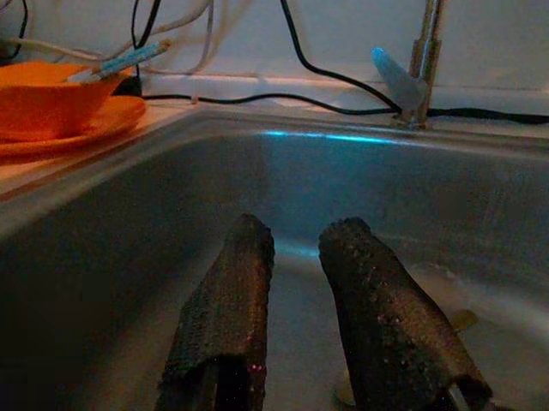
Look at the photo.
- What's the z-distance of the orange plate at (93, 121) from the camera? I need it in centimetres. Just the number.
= 38.0
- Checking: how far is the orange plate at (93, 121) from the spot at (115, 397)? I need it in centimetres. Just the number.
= 27.8
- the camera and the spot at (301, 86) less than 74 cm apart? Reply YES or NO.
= YES
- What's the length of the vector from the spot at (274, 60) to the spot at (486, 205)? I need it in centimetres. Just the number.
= 28.7
